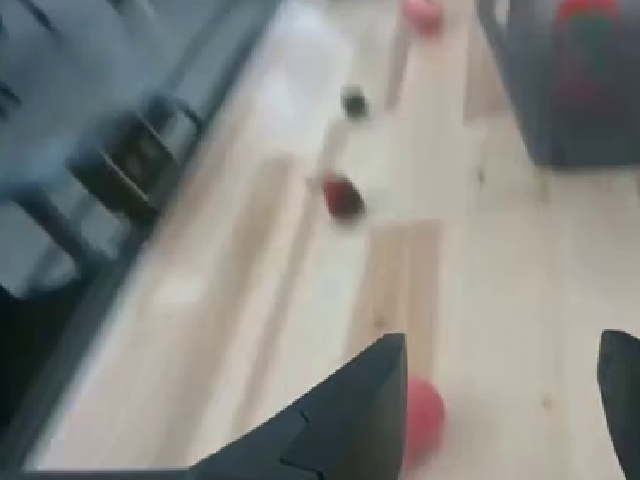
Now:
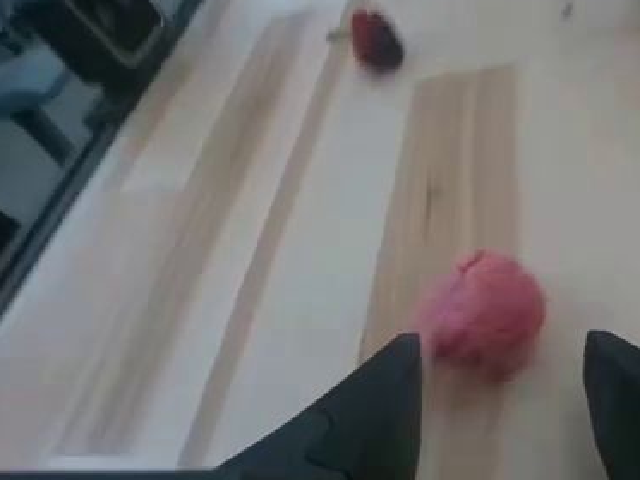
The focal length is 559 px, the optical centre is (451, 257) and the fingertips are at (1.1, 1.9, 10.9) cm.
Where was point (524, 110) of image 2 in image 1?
[445, 258]
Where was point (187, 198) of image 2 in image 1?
[202, 310]
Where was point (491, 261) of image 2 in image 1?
[413, 382]
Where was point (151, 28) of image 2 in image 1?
[166, 166]
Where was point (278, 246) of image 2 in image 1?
[272, 353]
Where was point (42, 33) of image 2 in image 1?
[83, 181]
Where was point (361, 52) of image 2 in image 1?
[330, 204]
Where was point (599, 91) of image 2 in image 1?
[498, 246]
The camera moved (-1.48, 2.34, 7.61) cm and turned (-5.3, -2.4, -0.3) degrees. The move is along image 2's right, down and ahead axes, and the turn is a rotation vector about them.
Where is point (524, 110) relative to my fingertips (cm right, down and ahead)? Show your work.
Same point in image 1: (445, 258)
Lens distortion: small
With the camera's turn undone = (445, 258) rotated by (5.3, 2.4, 0.3) degrees = (469, 206)
Shift in y = 206 - 110 = 96 px
Pixels from centre = 206 - 257 = -51 px
Depth = (focal length × move down - pixels from centre × move ahead) / shift = (559 × 2.34 - (-51) × 7.61) / 96 = (1308.06 - (-388.11)) / 96 = 1696.17 / 96 = 17.7 cm
Right of the camera = (x - centre x) × depth / focal length = (524 - 451) × 17.7 / 559 = 2.3 cm
Down from the camera = (y - centre y) × depth / focal length = (110 - 257) × 17.7 / 559 = -4.7 cm
Offset = (right, down, depth) - fingertips = (2.3, -4.7, 17.7) - (1.1, 1.9, 10.9) = (1.2, -6.6, 6.8) cm
Between the fingers? no
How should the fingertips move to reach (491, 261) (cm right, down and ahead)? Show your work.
Same point in image 1: (413, 382)
Lens distortion: small
With the camera's turn undone = (413, 382) rotated by (5.3, 2.4, 0.3) degrees = (436, 328)
Shift in y = 328 - 261 = 67 px
Pixels from centre = 328 - 257 = 71 px
Depth = (focal length × move down - pixels from centre × move ahead) / shift = (559 × 2.34 - 71 × 7.61) / 67 = (1308.06 - 540.31) / 67 = 767.75 / 67 = 11.5 cm
Right of the camera = (x - centre x) × depth / focal length = (491 - 451) × 11.5 / 559 = 0.8 cm
Down from the camera = (y - centre y) × depth / focal length = (261 - 257) × 11.5 / 559 = 0.1 cm
Offset = (right, down, depth) - fingertips = (0.8, 0.1, 11.5) - (1.1, 1.9, 10.9) = (-0.3, -1.8, 0.6) cm
Between the fingers? maybe
